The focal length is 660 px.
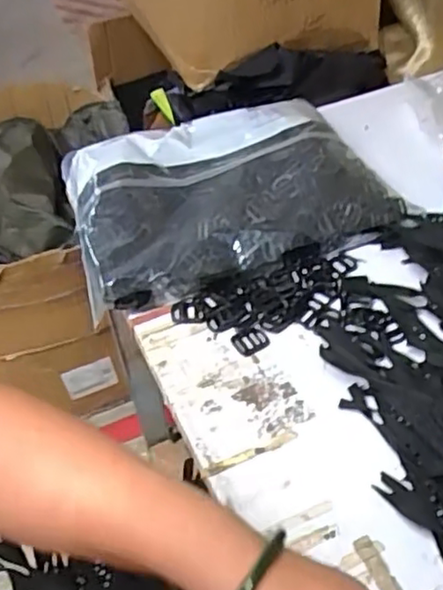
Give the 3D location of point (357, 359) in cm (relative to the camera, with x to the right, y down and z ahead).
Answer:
(12.4, 5.9, 59.6)

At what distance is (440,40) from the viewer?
4.052 ft

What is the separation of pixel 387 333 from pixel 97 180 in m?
0.360

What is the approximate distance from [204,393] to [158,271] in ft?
0.471

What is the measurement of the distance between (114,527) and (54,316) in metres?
0.855

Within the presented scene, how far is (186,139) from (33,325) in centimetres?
56.6

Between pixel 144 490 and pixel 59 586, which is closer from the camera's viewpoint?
pixel 144 490

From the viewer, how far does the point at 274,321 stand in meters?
0.655

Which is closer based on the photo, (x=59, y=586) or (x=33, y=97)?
(x=59, y=586)

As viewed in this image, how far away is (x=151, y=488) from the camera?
0.369 meters

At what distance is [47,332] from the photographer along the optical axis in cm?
121.1

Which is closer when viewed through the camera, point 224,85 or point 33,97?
point 224,85

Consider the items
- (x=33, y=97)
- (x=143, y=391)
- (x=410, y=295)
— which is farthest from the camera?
(x=33, y=97)

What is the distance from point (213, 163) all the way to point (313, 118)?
5.32 inches

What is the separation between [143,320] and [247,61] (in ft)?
2.053

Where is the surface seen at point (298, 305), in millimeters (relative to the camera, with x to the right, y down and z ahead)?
(78, 11, 666)

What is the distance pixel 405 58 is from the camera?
126.7 cm

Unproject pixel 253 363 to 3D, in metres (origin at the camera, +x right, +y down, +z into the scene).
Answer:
(0.031, 0.065, 0.628)

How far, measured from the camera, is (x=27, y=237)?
1.210m

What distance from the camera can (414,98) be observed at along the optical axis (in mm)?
898

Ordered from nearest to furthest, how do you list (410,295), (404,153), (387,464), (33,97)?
(387,464) → (410,295) → (404,153) → (33,97)

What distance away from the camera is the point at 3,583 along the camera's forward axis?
0.564 m

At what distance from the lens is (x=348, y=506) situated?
20.62 inches
